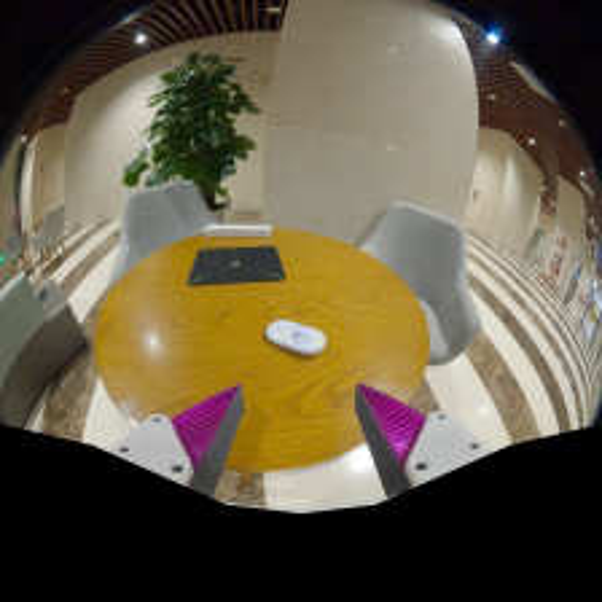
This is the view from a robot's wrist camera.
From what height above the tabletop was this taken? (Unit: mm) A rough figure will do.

about 308mm

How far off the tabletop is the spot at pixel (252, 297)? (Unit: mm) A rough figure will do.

about 0mm

